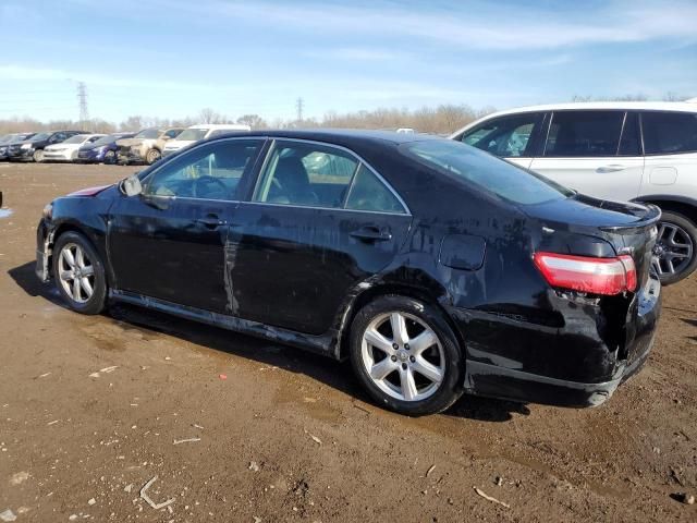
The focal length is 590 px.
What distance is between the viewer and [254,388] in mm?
3748

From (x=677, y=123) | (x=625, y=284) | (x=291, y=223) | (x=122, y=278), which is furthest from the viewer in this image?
(x=677, y=123)

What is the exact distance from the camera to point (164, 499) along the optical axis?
8.57 feet

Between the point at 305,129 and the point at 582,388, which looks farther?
the point at 305,129

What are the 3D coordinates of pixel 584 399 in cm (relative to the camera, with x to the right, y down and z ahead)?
(119, 69, 296)

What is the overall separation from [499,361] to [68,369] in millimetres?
2837

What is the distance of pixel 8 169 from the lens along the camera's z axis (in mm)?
24000

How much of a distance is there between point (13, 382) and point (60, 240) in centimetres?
171

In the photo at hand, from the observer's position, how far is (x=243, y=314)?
3.98m

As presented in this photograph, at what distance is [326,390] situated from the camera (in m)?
3.74

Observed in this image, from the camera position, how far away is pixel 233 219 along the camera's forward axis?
394cm

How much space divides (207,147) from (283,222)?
108cm

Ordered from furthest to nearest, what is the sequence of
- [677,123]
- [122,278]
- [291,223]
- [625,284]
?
[677,123]
[122,278]
[291,223]
[625,284]

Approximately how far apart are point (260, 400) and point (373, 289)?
0.98 m

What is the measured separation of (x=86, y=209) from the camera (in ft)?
16.0

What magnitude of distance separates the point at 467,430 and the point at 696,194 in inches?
162

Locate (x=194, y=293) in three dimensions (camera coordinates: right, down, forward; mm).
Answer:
(-1103, 230, 4199)

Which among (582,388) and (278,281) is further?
(278,281)

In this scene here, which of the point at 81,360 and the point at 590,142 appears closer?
the point at 81,360

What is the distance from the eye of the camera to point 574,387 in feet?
9.67

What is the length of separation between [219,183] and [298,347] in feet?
4.32

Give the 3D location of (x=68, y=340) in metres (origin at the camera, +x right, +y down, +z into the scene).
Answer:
(-2.15, 0.60, 4.49)

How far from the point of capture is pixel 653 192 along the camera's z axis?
6020 mm
